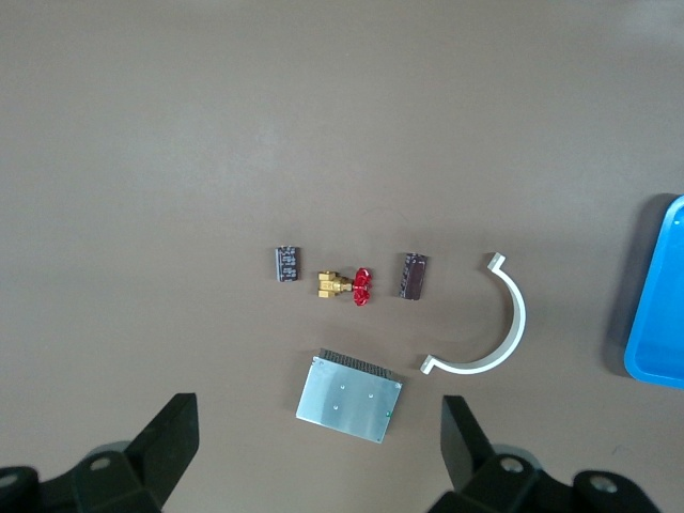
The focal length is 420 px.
(1) Report the depth value at the spot at column 146, row 24. No need to be exact.
Solution: 56cm
(2) From the camera, how far is the spot at column 268, row 373? No need to be exact.
Solution: 63cm
(3) Looking at this photo, what's the depth of the spot at column 376, row 472? No need to be exact.
Solution: 64cm
(4) What's the depth to the spot at column 288, row 222? No need to be exact.
Solution: 59cm
(5) What's the length of the vector from the spot at column 433, row 126 to the spot at column 376, row 472? No need to be exact.
Solution: 52cm
(6) Can you tell how far the spot at column 431, row 139 is from the camera? No need to be exact.
Solution: 56cm
(7) Compute the norm of the vector from the spot at column 609, row 237 to the spot at column 146, row 24. No need to be exact.
Solution: 70cm
